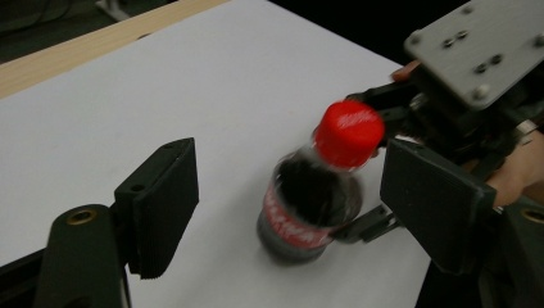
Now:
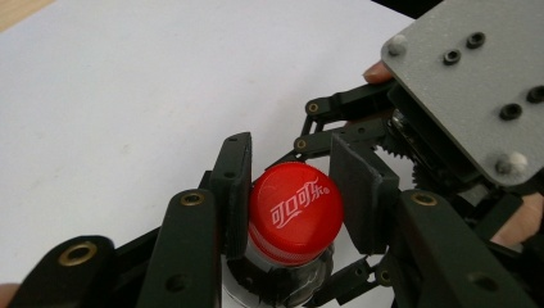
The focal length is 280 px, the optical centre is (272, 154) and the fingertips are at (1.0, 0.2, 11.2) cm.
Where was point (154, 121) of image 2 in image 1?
[211, 134]
